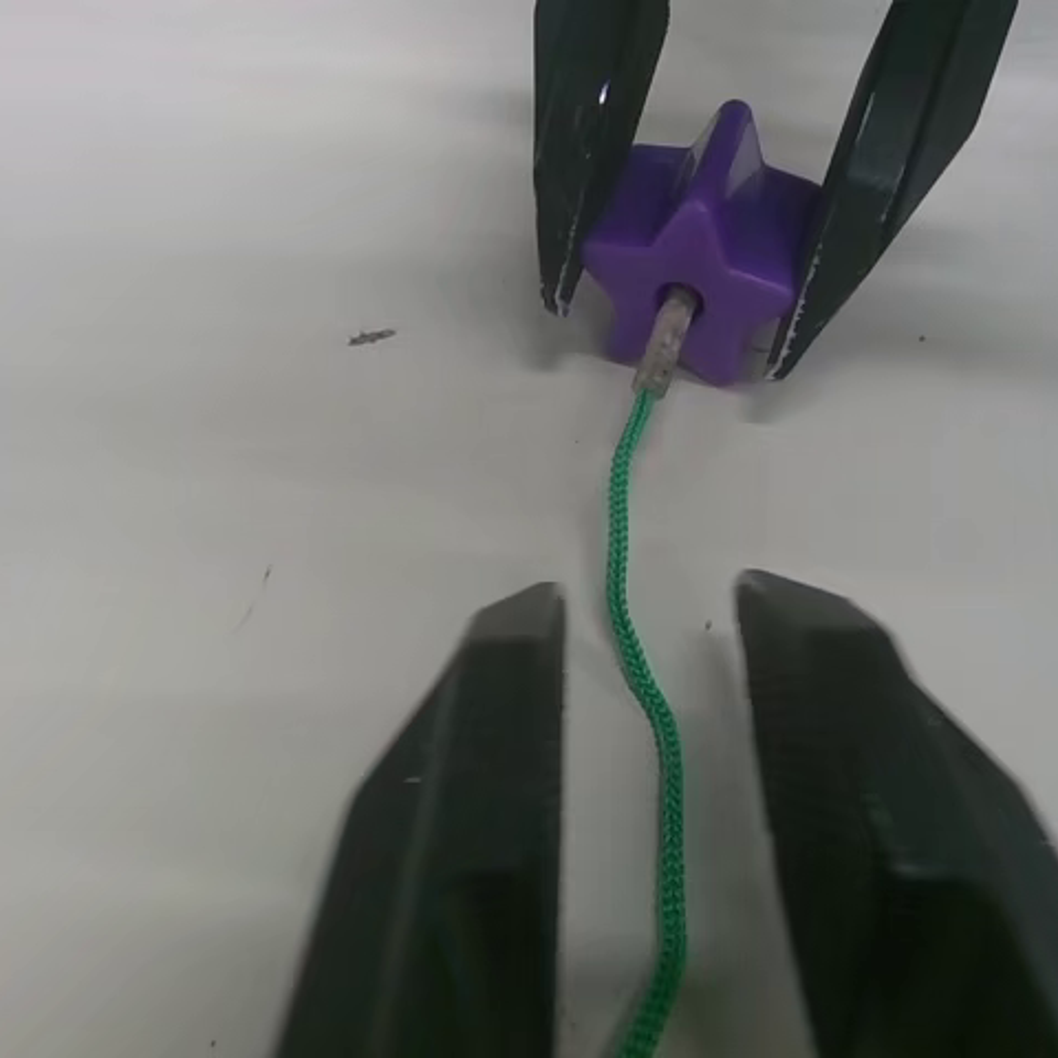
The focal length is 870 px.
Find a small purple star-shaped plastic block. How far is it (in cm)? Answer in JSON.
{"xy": [699, 219], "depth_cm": 11.6}
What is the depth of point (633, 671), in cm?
10.6
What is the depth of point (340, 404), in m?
0.133
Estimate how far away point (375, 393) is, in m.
0.135
